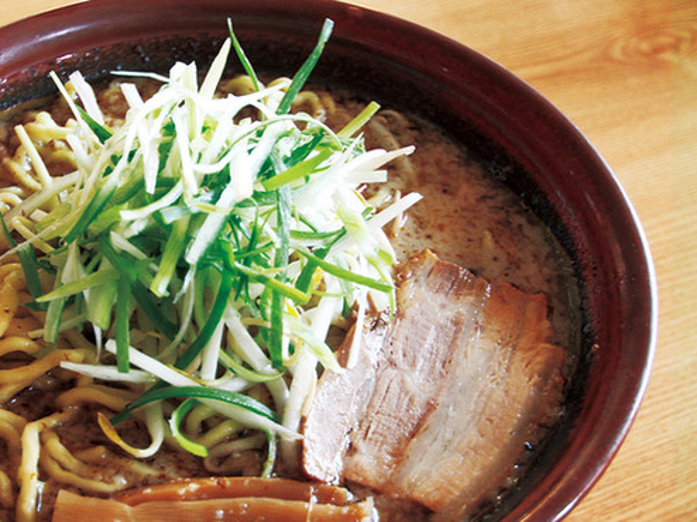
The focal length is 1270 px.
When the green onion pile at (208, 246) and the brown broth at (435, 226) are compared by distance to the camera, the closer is the green onion pile.
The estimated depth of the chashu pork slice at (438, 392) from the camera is 0.317 meters.
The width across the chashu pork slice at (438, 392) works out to 0.070 meters.
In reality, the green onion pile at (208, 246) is 0.096 meters wide.
